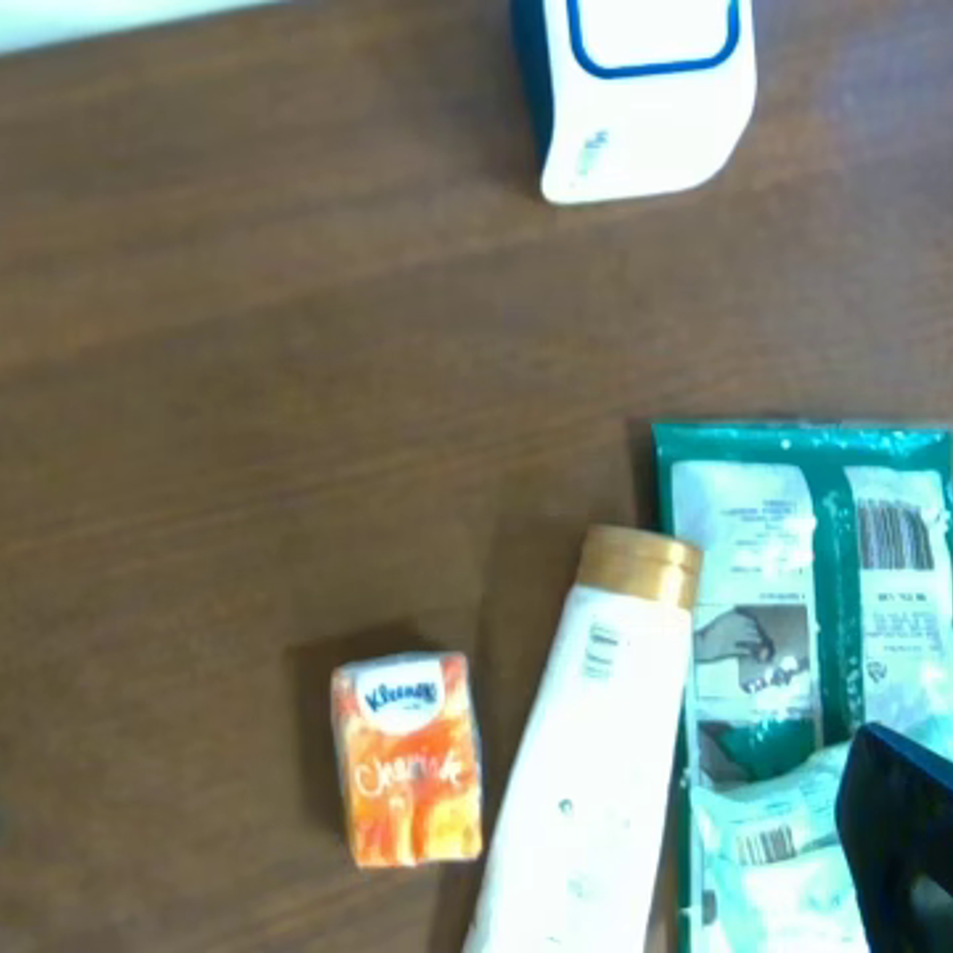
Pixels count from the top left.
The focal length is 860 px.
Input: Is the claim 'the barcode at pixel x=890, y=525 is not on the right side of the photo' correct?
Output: no
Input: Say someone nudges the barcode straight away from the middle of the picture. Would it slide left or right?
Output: right
